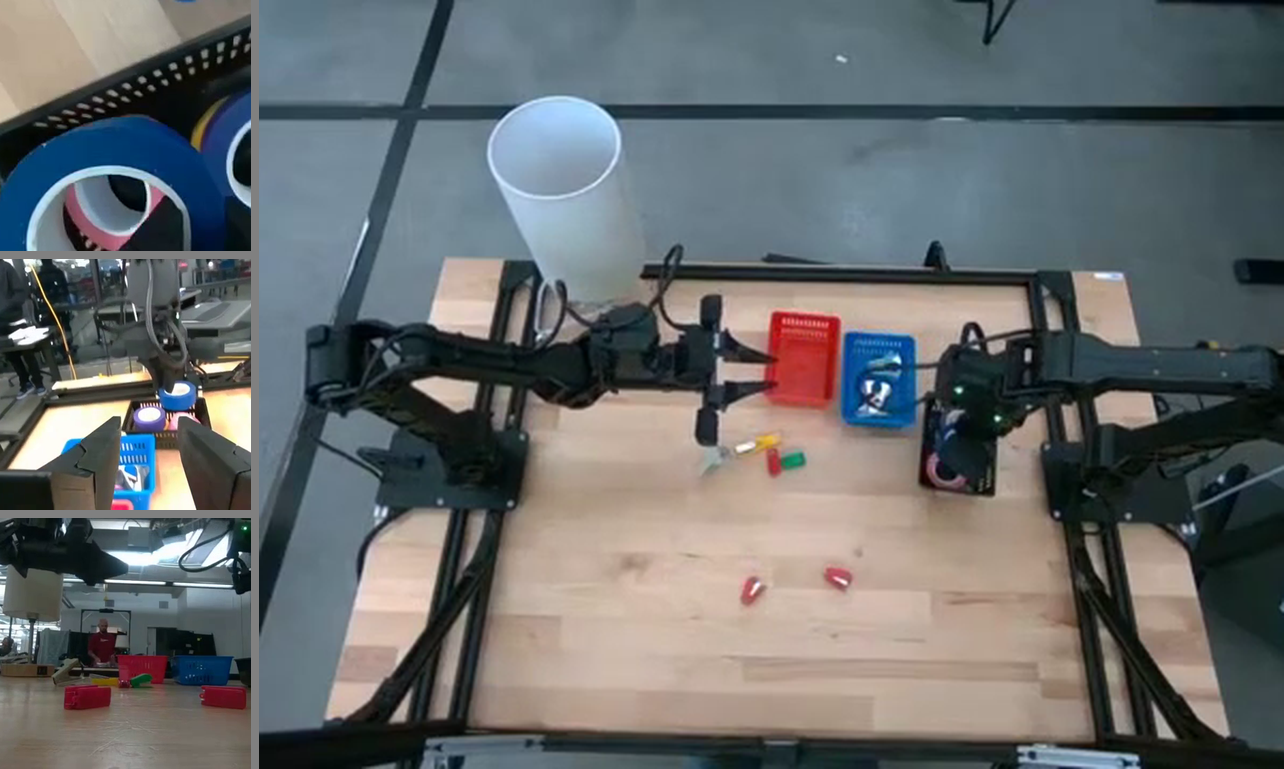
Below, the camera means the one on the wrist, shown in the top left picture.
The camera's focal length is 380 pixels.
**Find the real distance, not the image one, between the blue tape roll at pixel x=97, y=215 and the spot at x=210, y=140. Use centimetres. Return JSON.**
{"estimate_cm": 5.4}

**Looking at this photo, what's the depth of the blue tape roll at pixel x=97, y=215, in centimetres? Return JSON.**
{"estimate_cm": 12.1}

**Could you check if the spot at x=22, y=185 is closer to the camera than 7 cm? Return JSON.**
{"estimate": false}

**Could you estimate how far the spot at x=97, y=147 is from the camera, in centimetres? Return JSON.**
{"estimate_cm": 9.6}

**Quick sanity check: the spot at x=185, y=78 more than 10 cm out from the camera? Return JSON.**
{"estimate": true}

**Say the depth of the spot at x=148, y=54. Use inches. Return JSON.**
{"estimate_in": 7.7}

